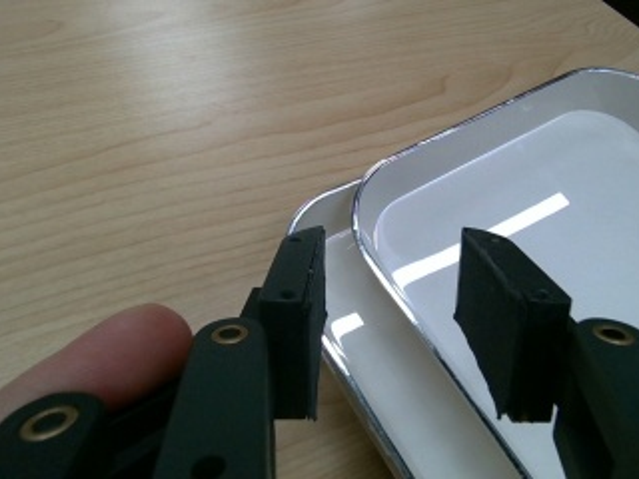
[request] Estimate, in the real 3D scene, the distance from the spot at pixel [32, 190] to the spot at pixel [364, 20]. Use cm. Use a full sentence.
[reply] The spot at pixel [364, 20] lies at a distance from the spot at pixel [32, 190] of about 20.5 cm.
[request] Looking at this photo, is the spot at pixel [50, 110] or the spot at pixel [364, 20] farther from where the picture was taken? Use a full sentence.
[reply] Measured from the camera, the farther of the spot at pixel [50, 110] and the spot at pixel [364, 20] is the spot at pixel [364, 20].
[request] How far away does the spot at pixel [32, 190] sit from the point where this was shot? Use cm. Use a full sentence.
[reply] The depth at the spot at pixel [32, 190] is 17.2 cm.
